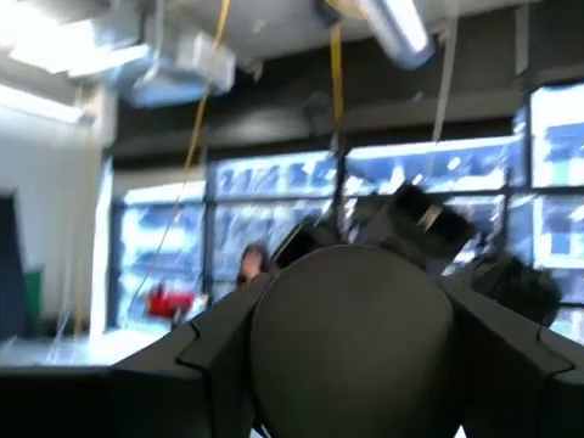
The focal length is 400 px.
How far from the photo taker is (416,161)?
10.849ft

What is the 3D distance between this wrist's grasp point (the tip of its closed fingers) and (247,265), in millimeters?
2858

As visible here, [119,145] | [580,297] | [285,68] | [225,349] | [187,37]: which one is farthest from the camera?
[119,145]

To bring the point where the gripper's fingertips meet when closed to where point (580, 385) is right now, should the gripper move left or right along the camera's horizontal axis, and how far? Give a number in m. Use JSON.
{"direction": "right", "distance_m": 0.024}

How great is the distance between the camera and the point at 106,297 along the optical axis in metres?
4.843

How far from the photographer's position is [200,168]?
14.309ft

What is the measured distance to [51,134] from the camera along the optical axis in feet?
14.390

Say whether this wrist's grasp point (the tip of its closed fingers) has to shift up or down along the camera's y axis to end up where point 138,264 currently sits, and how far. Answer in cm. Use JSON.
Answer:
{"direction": "down", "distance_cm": 51.9}

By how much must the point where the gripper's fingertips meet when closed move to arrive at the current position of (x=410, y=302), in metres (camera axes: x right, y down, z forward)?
(0.010, -0.002, -0.025)

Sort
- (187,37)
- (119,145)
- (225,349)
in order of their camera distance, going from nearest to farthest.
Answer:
(225,349)
(187,37)
(119,145)

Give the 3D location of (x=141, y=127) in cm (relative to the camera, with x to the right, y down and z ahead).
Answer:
(-168.4, -103.3, 452.2)

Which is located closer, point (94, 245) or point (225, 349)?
point (225, 349)

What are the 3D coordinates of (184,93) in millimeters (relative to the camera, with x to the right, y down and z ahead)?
(-960, -1129, 3589)

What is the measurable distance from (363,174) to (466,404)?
3508mm

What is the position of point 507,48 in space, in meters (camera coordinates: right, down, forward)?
(1.664, -1.318, 2.938)

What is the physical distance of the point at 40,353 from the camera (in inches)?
160.24

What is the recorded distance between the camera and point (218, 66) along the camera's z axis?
3.515 m

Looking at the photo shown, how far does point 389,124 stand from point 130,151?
2.970m

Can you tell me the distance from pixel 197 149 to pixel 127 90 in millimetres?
874

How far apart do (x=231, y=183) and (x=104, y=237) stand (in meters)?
1.847

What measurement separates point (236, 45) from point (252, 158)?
3.500 ft

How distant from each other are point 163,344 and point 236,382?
0.017 meters

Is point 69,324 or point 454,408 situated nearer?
point 454,408

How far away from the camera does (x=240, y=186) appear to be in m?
4.139

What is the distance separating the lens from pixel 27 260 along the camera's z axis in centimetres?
430.4

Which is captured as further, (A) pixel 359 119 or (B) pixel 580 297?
(A) pixel 359 119

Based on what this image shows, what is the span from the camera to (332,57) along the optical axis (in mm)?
3455
